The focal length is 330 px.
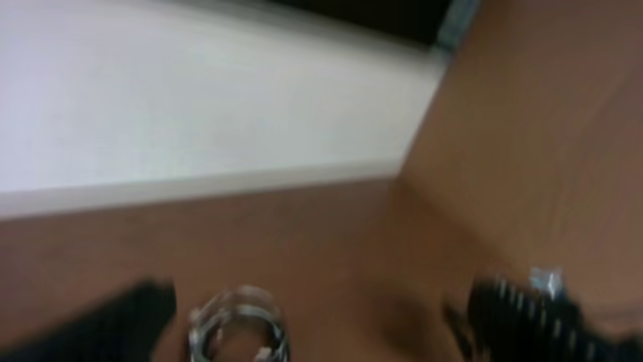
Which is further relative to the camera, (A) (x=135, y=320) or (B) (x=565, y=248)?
(B) (x=565, y=248)

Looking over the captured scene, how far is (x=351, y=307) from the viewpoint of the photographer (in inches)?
23.19

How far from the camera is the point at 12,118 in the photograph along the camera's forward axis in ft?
1.583

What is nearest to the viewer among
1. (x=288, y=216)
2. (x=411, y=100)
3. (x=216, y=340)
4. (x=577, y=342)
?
(x=577, y=342)

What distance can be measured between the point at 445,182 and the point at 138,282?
89.7cm

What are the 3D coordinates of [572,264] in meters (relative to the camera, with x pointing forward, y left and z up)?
(0.823, -0.632, -0.213)

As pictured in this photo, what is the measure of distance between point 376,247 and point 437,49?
1.983 feet

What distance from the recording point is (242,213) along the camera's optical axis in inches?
27.10

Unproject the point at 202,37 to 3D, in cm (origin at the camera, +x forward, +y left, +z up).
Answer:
(56.3, 21.1, 24.9)

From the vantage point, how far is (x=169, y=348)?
430 millimetres

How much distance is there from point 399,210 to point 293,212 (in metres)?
0.330

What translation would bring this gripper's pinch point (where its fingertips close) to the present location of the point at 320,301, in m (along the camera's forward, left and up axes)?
(0.483, 0.004, -0.178)

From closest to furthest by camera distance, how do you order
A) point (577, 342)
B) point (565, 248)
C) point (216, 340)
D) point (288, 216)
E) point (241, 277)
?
point (577, 342) → point (216, 340) → point (241, 277) → point (288, 216) → point (565, 248)

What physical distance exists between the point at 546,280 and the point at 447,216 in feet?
2.033

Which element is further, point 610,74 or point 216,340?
point 610,74

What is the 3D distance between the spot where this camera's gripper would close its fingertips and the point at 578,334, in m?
0.060

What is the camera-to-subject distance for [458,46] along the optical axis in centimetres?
98.8

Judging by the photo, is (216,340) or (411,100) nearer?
(216,340)

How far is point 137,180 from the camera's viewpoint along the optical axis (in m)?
0.658

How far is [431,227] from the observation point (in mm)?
908

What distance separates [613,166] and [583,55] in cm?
27.0

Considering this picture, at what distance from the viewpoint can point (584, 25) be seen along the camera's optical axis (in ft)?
2.501

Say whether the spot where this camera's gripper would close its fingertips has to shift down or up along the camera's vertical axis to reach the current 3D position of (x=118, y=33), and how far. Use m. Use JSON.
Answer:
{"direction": "up", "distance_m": 0.258}

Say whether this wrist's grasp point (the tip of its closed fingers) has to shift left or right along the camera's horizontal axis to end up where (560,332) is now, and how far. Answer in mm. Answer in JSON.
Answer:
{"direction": "right", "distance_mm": 49}

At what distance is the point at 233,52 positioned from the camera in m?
0.613

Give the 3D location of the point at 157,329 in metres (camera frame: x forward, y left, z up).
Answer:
(0.090, 0.047, -0.041)

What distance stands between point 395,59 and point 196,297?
0.736 metres
